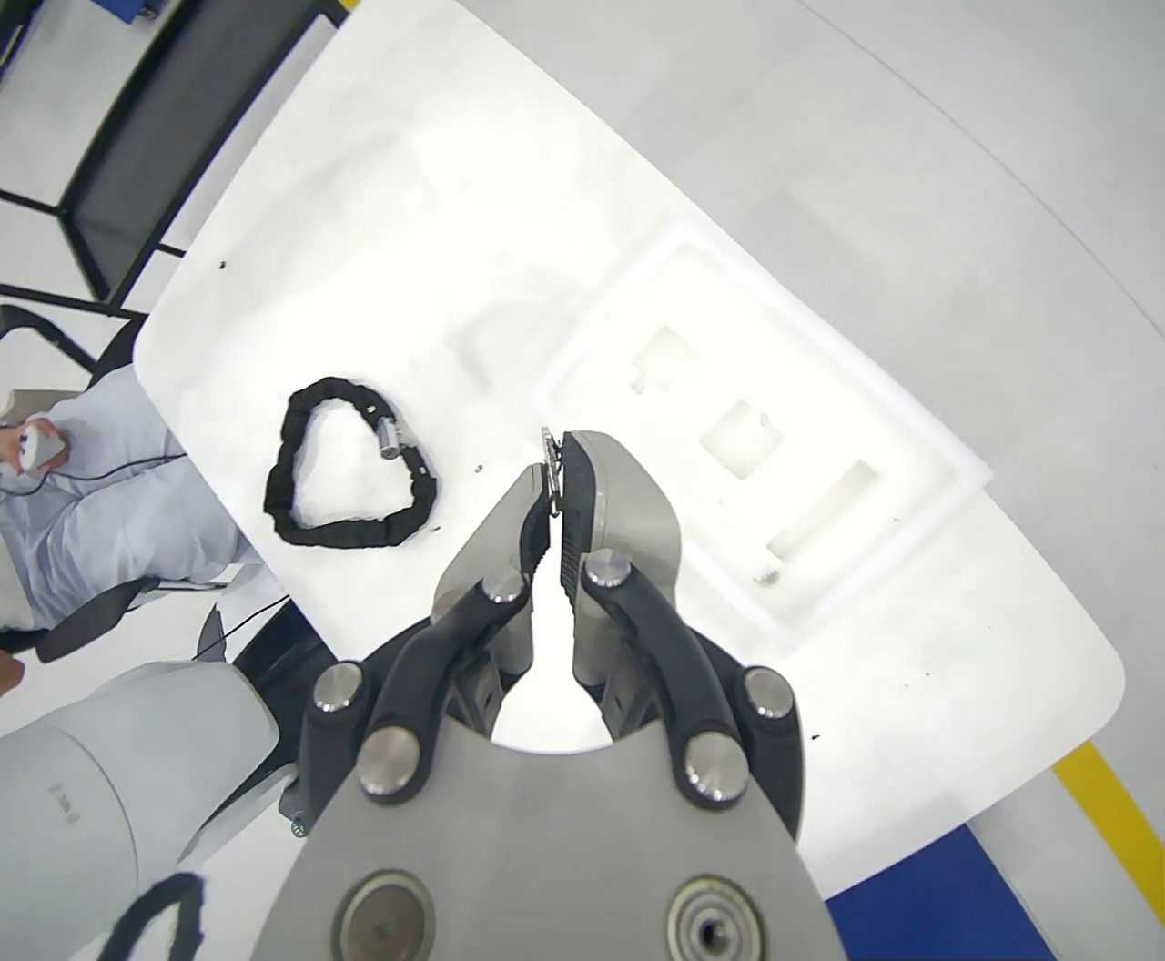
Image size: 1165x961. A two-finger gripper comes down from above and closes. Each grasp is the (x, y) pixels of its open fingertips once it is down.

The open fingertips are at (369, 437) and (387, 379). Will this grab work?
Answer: Yes

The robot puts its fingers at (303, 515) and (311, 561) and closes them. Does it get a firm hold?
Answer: No

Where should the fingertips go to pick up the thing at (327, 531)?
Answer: [[362, 508], [370, 555]]

